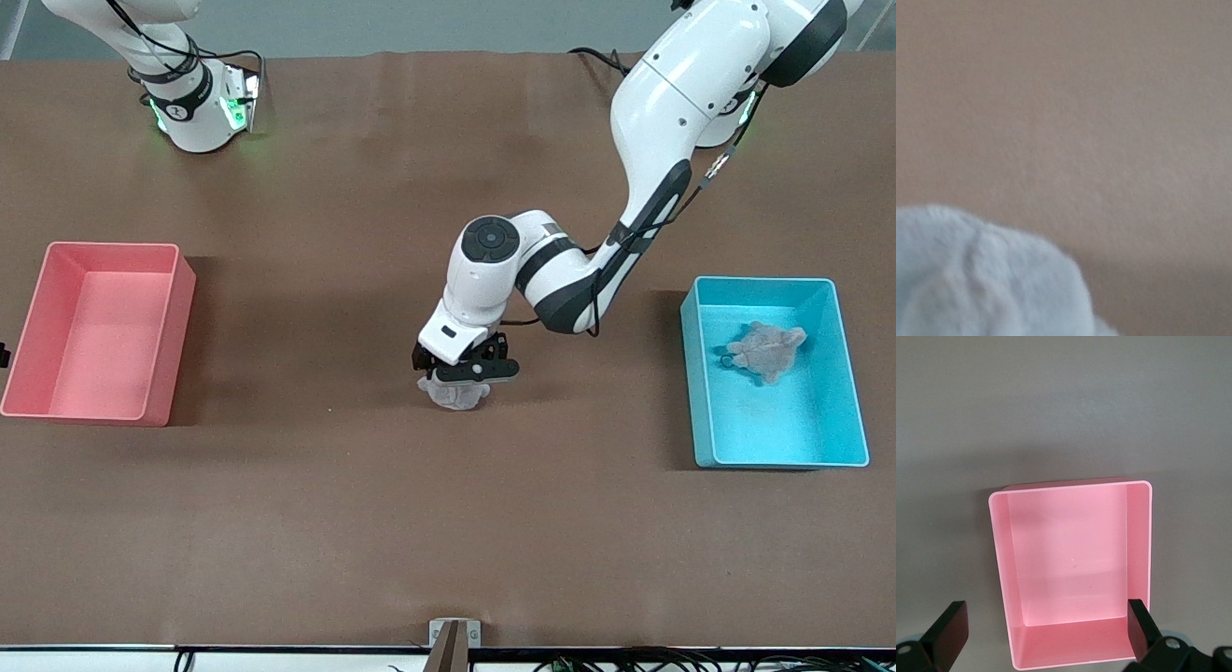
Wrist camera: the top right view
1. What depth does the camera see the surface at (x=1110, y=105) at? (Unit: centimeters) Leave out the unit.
22.2
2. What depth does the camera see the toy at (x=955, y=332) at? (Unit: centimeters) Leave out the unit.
16.4
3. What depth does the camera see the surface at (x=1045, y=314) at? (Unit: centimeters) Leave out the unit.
18.6
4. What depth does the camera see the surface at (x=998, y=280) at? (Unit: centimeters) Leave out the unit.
18.0
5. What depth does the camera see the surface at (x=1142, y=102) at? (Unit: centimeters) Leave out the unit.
22.7
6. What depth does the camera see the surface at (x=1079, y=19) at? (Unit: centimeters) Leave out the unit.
22.1
